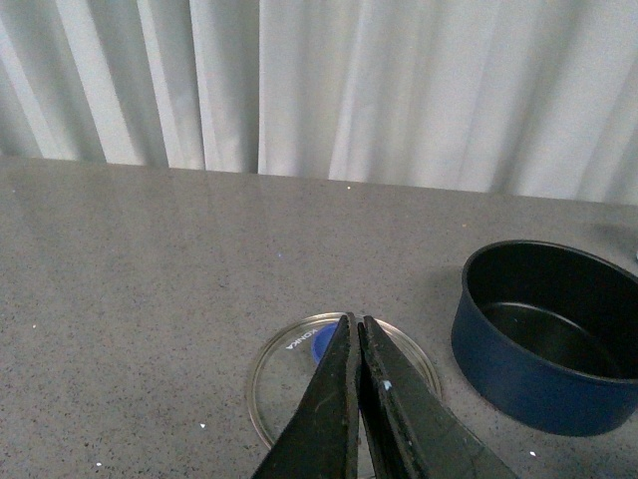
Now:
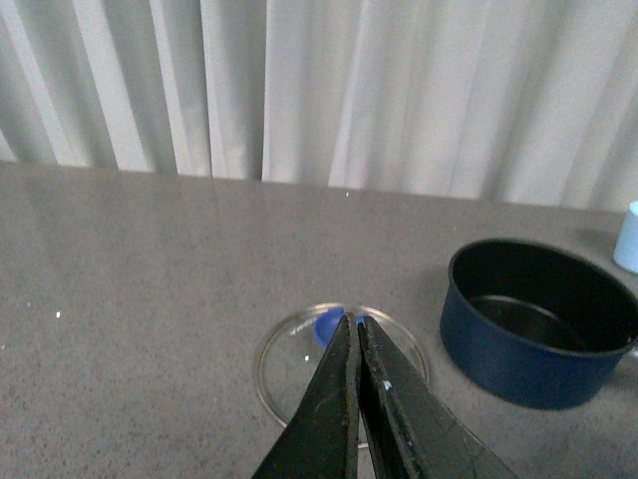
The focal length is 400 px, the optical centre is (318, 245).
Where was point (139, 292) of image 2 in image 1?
[123, 300]
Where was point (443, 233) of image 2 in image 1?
[451, 230]
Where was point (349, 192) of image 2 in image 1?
[351, 185]
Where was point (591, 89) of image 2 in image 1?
[615, 73]
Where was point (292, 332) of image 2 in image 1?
[289, 346]
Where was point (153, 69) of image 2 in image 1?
[139, 55]
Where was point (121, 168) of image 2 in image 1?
[109, 161]
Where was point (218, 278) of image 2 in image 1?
[210, 283]
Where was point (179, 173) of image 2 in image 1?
[170, 166]
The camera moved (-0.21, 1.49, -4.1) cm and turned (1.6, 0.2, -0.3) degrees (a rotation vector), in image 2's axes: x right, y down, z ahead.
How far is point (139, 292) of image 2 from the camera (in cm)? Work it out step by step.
In image 1: (123, 300)
Lens distortion: small
Corrected for the turn = (123, 300) rotated by (-1.6, -0.2, 0.3) degrees = (120, 310)
Disparity in x = 120 − 139 = -19 px
Pixels from centre = 120 − 318 = -198 px
Depth = (focal length × move right − pixels from centre × move ahead) / disparity = (400 × (-0.21) − (-198) × (-4.1)) / (-19) = (-84 − 811.8) / (-19) = -895.8 / (-19) = 47.1 cm
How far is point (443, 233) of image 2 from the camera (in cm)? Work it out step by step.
In image 1: (451, 230)
Lens distortion: small
Corrected for the turn = (451, 230) rotated by (-1.6, -0.2, 0.3) degrees = (449, 242)
Disparity in y = 242 − 233 = 9 px, too small to triangulate
Depth by eye ≈ 61.6 cm
